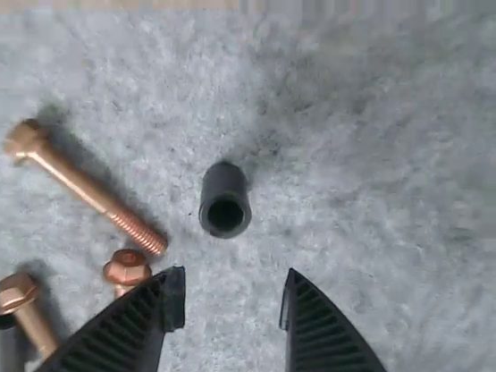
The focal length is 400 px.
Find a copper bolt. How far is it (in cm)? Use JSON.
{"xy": [16, 290], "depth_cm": 17.1}
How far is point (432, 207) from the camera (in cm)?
17.1
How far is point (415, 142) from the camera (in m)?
0.16
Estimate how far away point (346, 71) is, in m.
0.15
